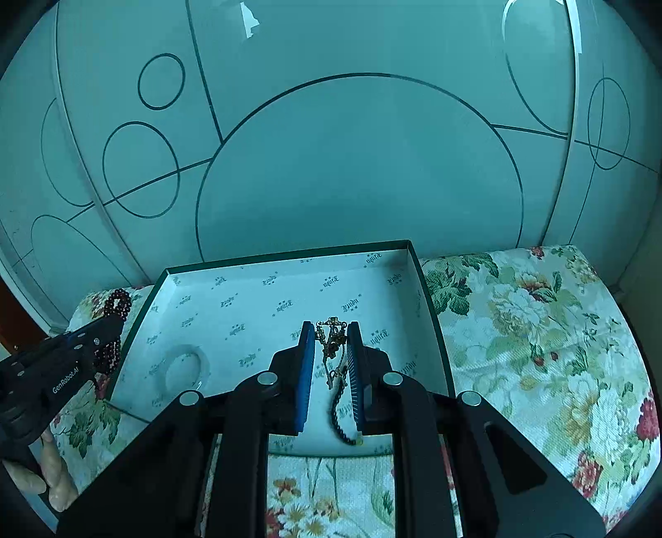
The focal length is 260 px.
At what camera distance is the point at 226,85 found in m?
0.200

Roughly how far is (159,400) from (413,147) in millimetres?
390

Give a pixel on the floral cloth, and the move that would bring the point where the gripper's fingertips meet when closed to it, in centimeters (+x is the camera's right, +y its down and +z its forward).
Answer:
(538, 331), offset (21.4, 3.1, 6.6)

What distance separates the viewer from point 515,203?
286mm

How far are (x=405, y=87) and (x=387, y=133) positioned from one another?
0.184ft

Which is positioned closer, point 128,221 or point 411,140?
point 411,140

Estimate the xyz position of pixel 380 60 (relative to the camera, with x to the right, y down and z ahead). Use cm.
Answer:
(4.8, -20.3, 18.7)

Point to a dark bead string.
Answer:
(334,414)

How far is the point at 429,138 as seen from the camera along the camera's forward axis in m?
0.241

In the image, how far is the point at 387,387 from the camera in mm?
74

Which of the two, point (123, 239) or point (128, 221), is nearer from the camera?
point (128, 221)

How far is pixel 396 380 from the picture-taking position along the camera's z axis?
7.7 cm

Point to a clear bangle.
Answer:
(184, 366)

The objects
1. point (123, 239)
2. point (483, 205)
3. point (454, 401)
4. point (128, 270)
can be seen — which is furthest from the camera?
point (128, 270)

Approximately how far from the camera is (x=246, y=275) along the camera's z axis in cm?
31.3

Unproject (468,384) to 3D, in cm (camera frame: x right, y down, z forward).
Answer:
(11.8, 10.1, 18.0)

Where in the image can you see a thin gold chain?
(331, 335)

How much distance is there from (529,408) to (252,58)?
1.369 ft

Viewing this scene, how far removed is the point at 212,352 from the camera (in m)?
0.241

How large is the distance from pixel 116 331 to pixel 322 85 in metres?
0.292

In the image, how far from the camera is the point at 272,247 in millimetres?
343
